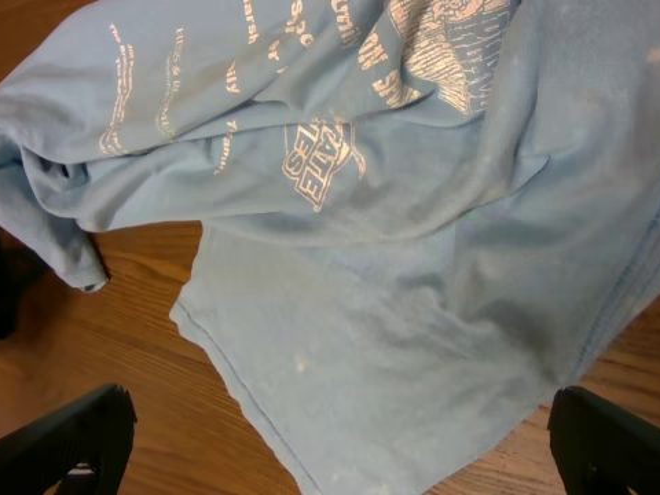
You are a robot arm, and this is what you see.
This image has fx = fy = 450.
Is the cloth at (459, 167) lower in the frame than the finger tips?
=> no
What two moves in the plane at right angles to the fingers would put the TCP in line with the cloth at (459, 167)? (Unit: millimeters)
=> right by 54 mm, up by 19 mm
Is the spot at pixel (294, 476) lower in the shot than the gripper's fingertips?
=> yes
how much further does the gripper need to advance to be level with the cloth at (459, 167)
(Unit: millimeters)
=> 130 mm
